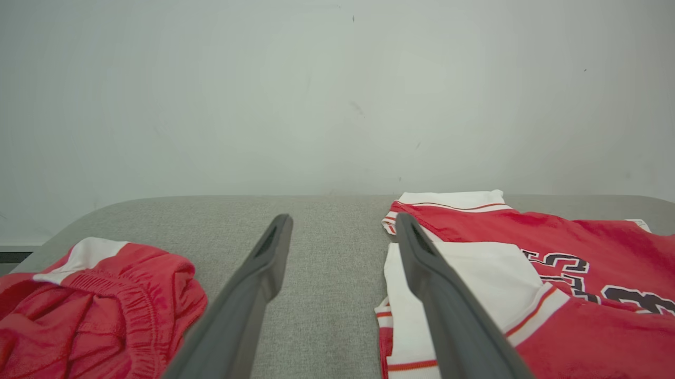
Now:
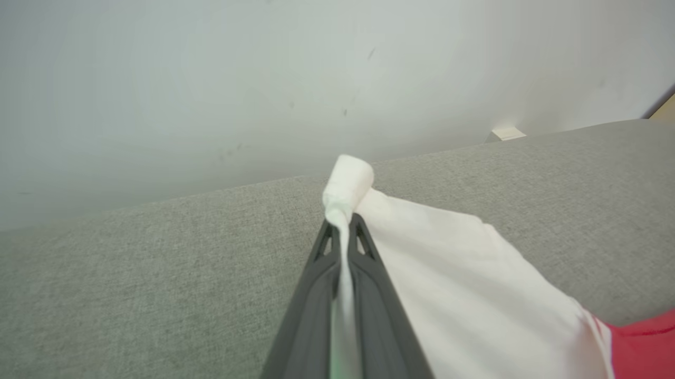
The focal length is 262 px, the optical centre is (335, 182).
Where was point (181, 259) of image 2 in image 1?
[313, 201]
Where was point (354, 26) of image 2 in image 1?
[397, 123]
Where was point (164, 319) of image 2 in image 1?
[310, 212]
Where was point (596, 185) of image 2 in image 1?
[534, 206]
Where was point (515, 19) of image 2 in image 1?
[507, 120]
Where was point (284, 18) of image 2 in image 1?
[359, 118]
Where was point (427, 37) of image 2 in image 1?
[443, 130]
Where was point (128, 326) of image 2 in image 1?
[297, 212]
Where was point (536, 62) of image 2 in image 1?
[533, 148]
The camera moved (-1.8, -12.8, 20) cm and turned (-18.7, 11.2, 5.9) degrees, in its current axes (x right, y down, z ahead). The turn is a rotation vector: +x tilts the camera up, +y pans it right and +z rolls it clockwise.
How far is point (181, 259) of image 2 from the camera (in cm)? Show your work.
In image 1: (313, 201)
Lens distortion: small
With the camera's turn undone = (313, 201) rotated by (18.7, -11.2, -5.9) degrees = (256, 118)
Disparity in y = 118 − 259 = -141 px
Pixels from centre = 118 − 182 = -64 px
Depth = (focal length × move down − pixels from centre × move ahead) / disparity = (262 × (-12.8) − (-64) × 20) / (-141) = (-3353.6 − (-1280)) / (-141) = -2073.6 / (-141) = 14.7 cm
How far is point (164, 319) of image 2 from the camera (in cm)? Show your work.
In image 1: (310, 212)
Lens distortion: small
With the camera's turn undone = (310, 212) rotated by (18.7, -11.2, -5.9) degrees = (254, 130)
Disparity in y = 130 − 319 = -189 px
Pixels from centre = 130 − 182 = -52 px
Depth = (focal length × move down − pixels from centre × move ahead) / disparity = (262 × (-12.8) − (-52) × 20) / (-189) = (-3353.6 − (-1040)) / (-189) = -2313.6 / (-189) = 12.2 cm
